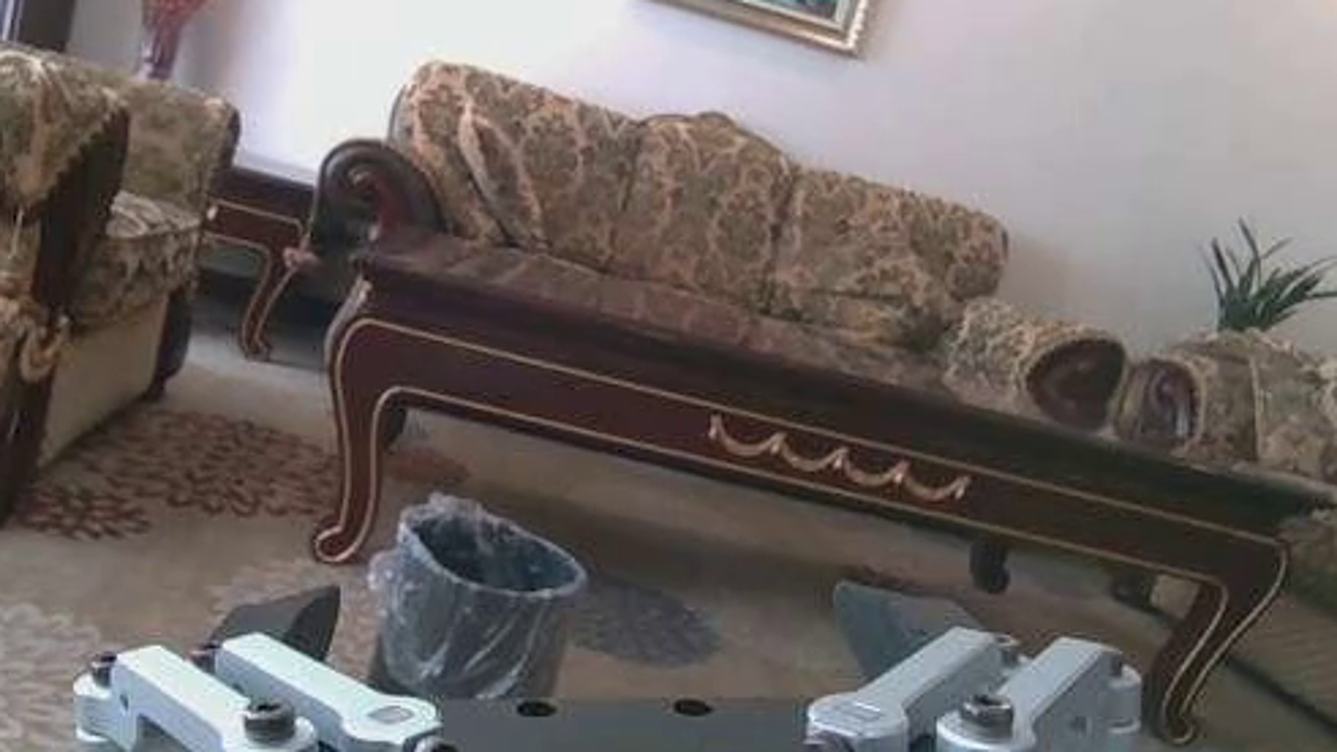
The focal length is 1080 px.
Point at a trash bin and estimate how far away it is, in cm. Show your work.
Location: (480, 592)
Opposite edges: (377, 595), (578, 595)
Apparent size = 578 - 377 = 201 px
Actual size ≈ 22.6 cm
Distance from the camera = focal length · actual size / apparent size = 1080 · 22.6 / 201 = 121.4 cm
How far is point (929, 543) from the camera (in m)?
2.83
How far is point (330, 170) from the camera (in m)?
2.77
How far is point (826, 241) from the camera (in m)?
3.46
